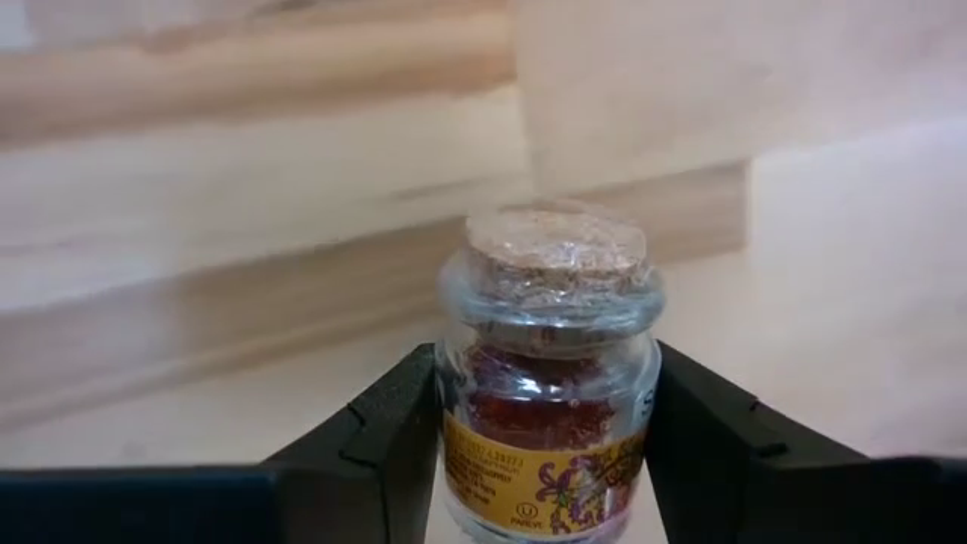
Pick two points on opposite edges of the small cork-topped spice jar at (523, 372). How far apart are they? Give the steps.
Real span ≈ 3.8 cm
Endpoints: (438, 369), (658, 379)
Apparent span = √((658 − 438)² + (379 − 369)²) = 220 px
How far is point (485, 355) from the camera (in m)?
0.080
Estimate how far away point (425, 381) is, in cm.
8.4
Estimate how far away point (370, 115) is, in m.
0.096
